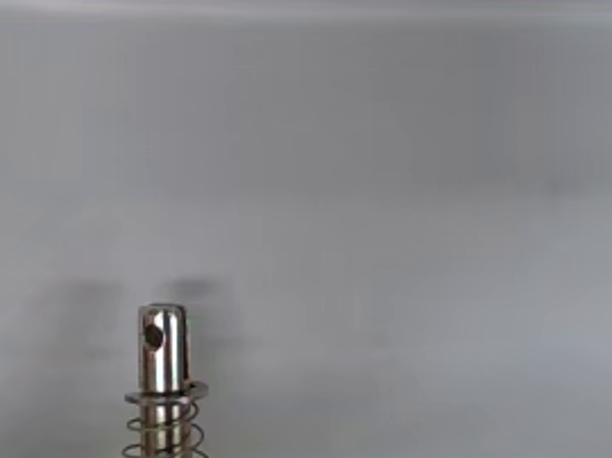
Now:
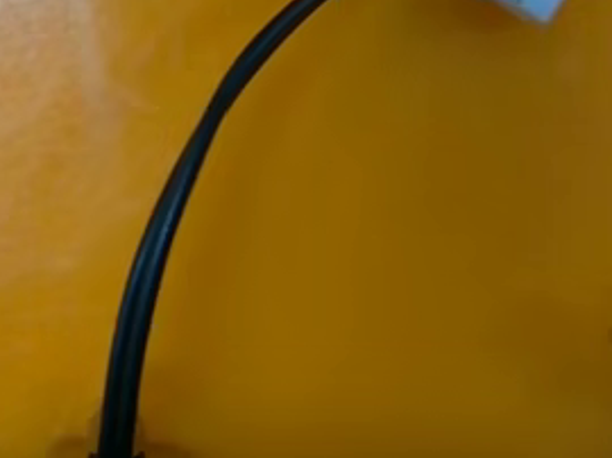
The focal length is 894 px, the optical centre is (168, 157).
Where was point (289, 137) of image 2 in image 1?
out of view
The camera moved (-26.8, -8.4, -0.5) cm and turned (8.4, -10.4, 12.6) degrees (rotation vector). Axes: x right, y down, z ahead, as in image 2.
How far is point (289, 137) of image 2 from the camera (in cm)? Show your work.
Same point in image 1: out of view, so can't triangulate
Depth ≈ 9.4 cm
